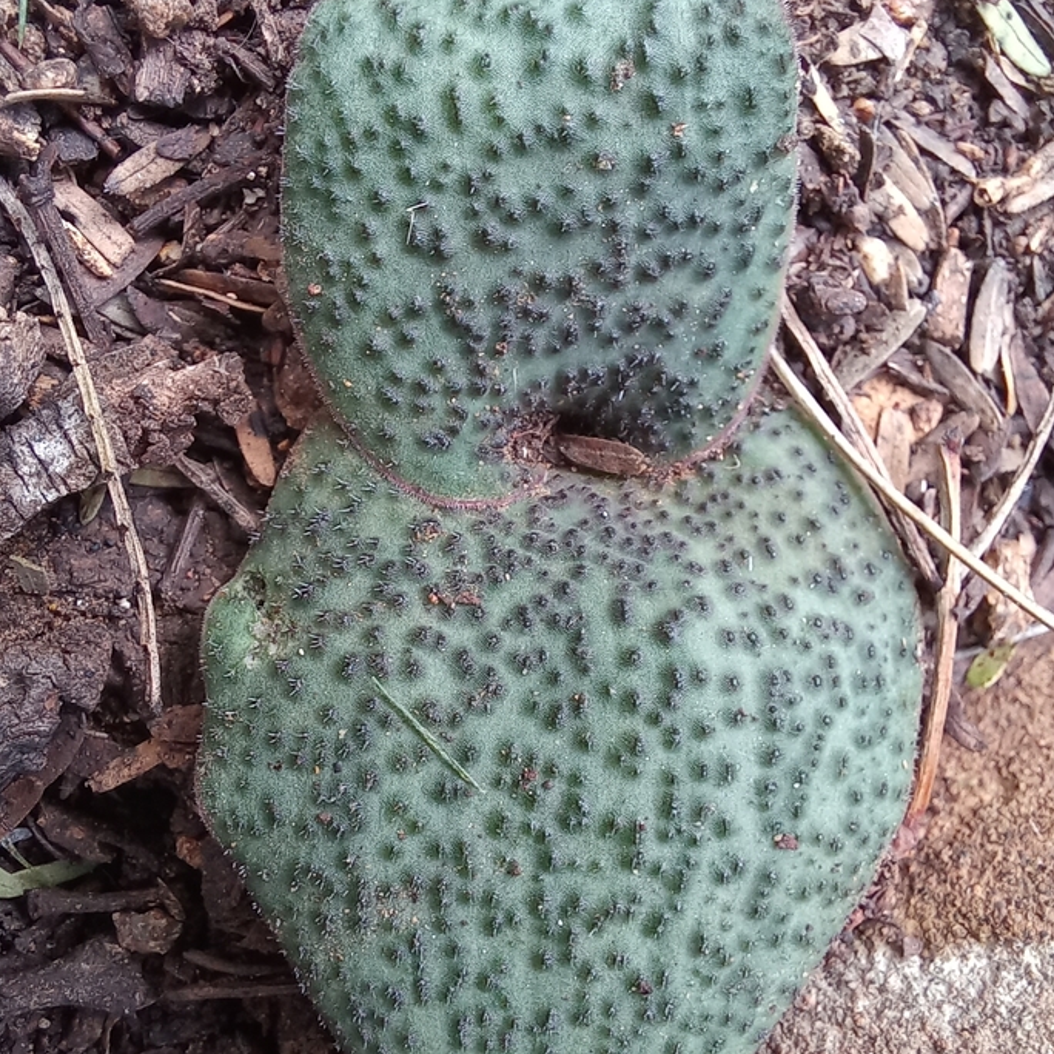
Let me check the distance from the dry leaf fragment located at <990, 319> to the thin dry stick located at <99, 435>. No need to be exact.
It comes to 4 in.

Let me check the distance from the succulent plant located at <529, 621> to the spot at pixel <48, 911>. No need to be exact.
It comes to 2 in.

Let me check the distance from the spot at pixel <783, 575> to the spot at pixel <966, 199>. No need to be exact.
It comes to 2 in.

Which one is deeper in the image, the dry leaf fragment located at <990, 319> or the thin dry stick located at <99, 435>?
It would be the dry leaf fragment.

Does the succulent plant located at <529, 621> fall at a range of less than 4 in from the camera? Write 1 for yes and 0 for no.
0

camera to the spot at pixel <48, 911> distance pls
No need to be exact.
I'd say 6 in.

